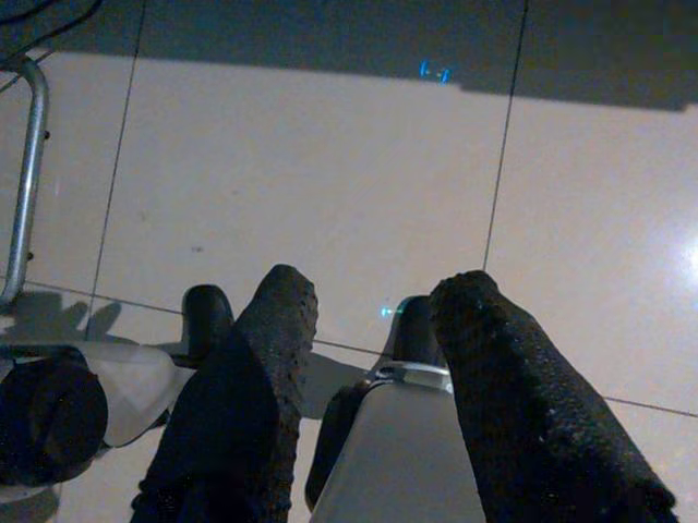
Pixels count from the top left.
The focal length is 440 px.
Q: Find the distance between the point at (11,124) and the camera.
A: Close to 0.706 m.
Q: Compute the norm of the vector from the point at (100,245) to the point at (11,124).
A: I'd say 0.255 m.
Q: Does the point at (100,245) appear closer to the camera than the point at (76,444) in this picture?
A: no
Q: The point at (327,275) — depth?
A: Close to 0.611 m.
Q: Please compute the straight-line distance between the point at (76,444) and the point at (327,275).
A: Roughly 0.366 m.
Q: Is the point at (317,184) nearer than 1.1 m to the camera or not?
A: yes
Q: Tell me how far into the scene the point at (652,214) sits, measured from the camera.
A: I'd say 0.550 m.
